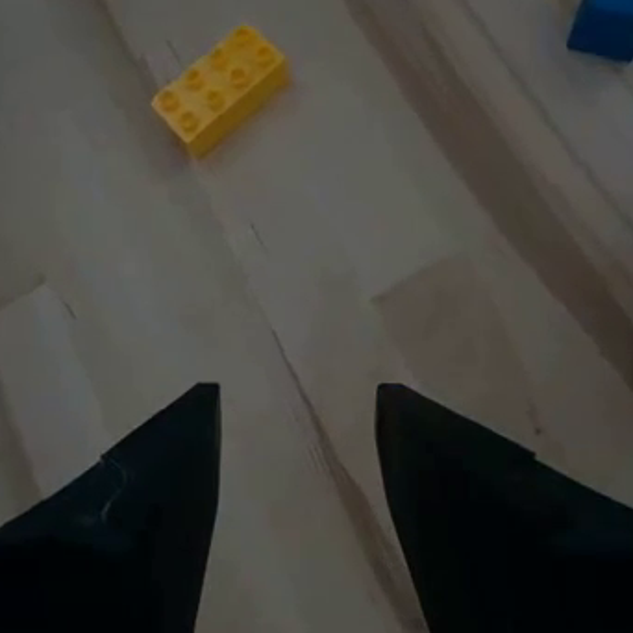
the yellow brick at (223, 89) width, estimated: 0.036 m.
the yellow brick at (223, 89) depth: 0.292 m.
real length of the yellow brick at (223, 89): 0.063 m.
